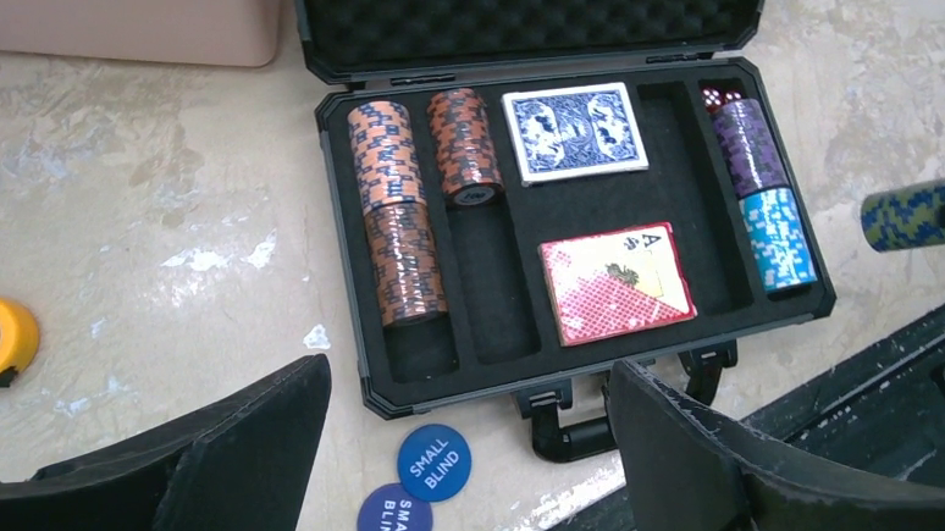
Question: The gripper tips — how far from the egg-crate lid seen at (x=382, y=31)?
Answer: roughly 27.9 centimetres

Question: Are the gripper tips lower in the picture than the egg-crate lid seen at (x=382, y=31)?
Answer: yes

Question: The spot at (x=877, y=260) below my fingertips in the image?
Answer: no

